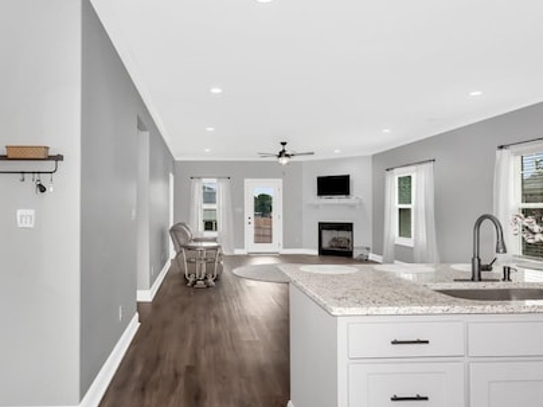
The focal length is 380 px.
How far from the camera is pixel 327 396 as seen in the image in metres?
1.64

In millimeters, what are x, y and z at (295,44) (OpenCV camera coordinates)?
(174, -1296, 3163)

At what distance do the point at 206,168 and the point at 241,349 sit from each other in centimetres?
703

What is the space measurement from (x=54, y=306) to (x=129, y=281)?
156 centimetres

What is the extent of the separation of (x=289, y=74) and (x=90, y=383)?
3174 millimetres

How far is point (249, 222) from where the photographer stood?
10.3 m

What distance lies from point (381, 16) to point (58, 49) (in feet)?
7.00

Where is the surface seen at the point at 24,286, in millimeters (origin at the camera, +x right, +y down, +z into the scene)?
(-1405, 474, 2007)

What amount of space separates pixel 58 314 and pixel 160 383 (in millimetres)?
1027

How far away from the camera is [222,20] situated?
2671 mm

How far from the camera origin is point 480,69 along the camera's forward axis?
3877 mm

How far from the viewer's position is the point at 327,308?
1.55m

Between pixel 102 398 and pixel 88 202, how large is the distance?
1.33m

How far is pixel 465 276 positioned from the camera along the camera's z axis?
2287 millimetres

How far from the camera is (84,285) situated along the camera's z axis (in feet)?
7.10

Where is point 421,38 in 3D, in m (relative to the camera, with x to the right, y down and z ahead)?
(1.14, -1.29, 3.13)

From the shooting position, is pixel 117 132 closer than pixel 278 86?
Yes

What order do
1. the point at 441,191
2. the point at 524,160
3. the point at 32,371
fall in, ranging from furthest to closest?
the point at 441,191, the point at 524,160, the point at 32,371

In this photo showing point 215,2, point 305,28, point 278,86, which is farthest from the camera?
point 278,86

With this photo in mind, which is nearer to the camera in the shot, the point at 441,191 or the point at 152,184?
the point at 152,184

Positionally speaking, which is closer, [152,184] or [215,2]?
[215,2]

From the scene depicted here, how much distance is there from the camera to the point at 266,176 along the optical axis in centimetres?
1027

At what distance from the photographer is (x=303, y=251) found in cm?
1039
